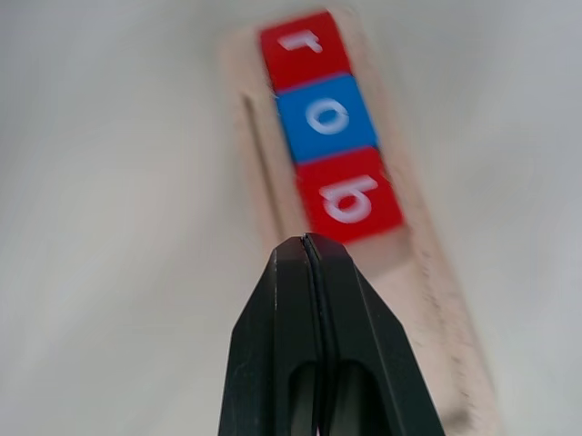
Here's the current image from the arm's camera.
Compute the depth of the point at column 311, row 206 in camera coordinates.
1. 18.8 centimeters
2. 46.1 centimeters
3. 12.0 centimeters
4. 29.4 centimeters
3
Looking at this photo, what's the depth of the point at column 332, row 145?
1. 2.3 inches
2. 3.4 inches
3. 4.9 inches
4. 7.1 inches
3
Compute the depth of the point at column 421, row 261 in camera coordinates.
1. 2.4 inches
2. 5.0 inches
2
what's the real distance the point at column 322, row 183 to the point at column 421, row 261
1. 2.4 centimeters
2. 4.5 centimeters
2
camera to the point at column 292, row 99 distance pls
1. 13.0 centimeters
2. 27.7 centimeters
1
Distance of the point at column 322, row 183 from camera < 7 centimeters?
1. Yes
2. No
2
